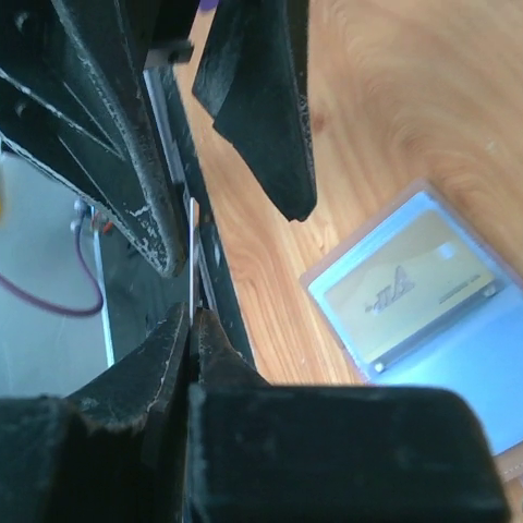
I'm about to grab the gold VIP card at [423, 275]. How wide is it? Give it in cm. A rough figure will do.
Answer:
I'd put it at 5 cm.
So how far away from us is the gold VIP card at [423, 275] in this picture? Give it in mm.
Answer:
Maybe 266 mm.
